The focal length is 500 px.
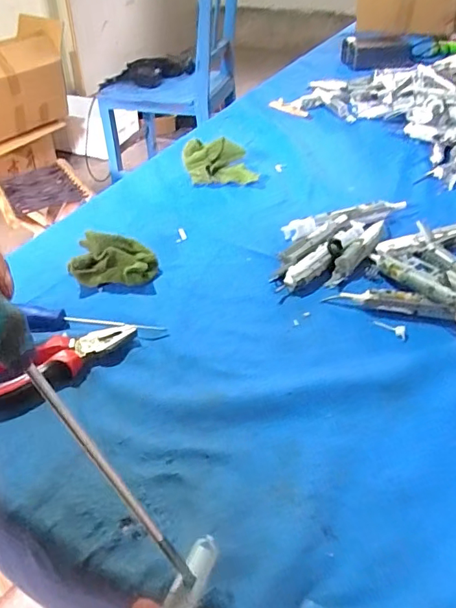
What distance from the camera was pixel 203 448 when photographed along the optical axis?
37.7cm

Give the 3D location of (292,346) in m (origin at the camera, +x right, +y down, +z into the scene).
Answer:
(0.058, 0.038, 0.463)

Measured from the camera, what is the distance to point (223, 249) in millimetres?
585

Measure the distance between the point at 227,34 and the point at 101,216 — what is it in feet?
4.907

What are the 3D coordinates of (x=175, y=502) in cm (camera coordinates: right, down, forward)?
(-3.6, 13.5, 34.4)

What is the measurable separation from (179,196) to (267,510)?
1.561 ft

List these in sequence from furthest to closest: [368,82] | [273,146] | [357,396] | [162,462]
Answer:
[368,82]
[273,146]
[357,396]
[162,462]

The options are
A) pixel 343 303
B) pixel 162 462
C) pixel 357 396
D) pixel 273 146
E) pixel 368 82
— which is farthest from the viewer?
pixel 368 82

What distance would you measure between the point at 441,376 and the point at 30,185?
1.410 m

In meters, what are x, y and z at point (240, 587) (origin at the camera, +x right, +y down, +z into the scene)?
(0.007, 0.166, 0.300)

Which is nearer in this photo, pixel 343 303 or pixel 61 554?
pixel 61 554

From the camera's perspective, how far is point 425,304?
1.574ft

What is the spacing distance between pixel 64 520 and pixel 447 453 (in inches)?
10.71

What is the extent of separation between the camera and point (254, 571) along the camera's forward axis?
308mm

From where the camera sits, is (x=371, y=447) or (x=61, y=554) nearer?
(x=61, y=554)

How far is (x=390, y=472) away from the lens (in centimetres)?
36.4

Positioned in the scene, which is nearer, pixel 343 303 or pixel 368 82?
pixel 343 303

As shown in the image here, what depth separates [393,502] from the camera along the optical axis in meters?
0.348

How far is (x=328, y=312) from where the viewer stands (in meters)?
0.500

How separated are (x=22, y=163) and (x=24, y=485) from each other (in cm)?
191.1

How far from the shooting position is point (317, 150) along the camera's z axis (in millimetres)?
807

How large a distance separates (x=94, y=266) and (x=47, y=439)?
202mm

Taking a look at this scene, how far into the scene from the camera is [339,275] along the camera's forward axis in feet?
1.765
